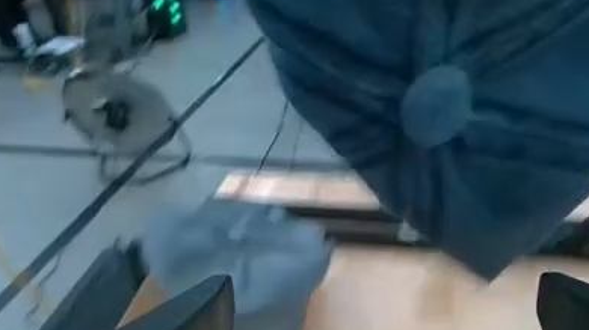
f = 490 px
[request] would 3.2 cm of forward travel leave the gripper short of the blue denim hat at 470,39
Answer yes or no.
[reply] No.
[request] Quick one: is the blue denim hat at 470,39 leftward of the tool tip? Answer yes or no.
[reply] No.
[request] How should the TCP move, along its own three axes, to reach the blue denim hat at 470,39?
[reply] Right 1.9 cm, up 5.3 cm, forward 1.3 cm.
